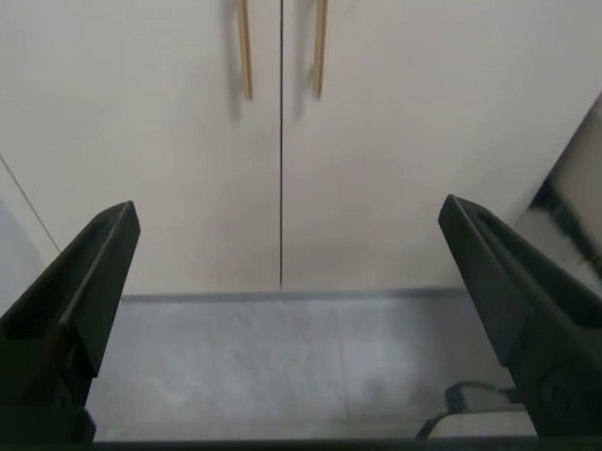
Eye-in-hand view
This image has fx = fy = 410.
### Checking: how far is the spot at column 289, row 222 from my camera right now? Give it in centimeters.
The depth is 66.3 cm.

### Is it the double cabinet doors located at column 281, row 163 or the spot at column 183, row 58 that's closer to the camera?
The spot at column 183, row 58 is nearer.

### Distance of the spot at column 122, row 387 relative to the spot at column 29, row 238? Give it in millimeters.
Around 323 mm, point to point.

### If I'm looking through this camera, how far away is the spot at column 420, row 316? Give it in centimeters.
Roughly 90.7 cm.

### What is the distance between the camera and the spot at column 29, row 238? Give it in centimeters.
About 61.4 cm.

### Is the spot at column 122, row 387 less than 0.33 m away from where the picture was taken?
No.

